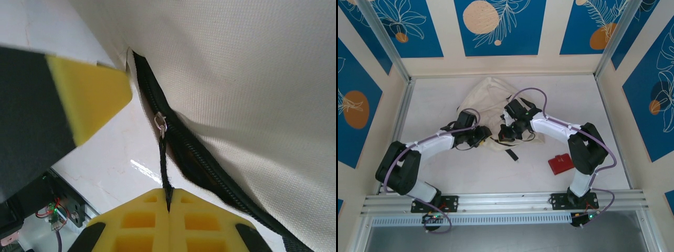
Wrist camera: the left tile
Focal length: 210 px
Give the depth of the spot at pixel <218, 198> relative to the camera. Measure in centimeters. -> 17.6 centimeters or so.
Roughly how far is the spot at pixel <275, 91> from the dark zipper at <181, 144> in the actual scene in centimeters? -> My estimate is 8.5 centimeters.
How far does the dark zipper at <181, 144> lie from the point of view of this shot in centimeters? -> The camera is 18.1 centimeters from the dark zipper at <181, 144>.
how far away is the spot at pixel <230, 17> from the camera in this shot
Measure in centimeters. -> 13.1 centimeters from the camera.
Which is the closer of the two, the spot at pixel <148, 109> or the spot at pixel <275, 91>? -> Pretty sure it's the spot at pixel <275, 91>.
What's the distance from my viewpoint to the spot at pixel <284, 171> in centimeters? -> I'd say 13.9 centimeters.
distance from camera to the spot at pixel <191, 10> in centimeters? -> Roughly 14.6 centimeters from the viewpoint.
